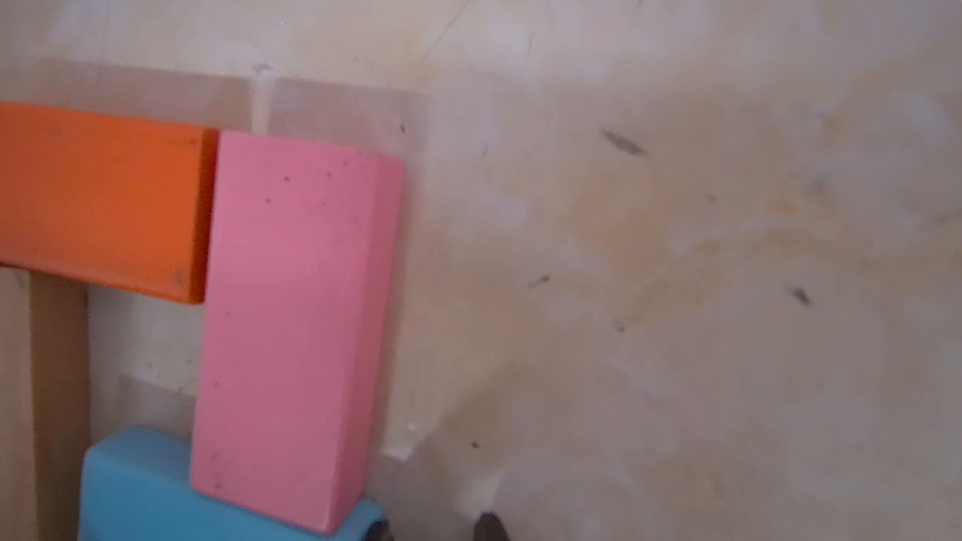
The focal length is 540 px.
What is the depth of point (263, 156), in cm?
8.7
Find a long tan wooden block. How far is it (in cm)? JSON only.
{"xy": [17, 315], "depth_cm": 10.6}
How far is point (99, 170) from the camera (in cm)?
9.5
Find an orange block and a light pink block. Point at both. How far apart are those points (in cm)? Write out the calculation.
Orange block: at (75, 196), depth ≈ 9.7 cm
Light pink block: at (308, 199), depth ≈ 8.5 cm
Offset across the image ≈ 4.5 cm
Depth offset = 9.7 - 8.5 = 1.2 cm
Straight-line distance = sqrt(offset across the image^2 + depth offset^2) = sqrt(4.5^2 + 1.2^2) = 4.7 cm
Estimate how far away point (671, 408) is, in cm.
8.7
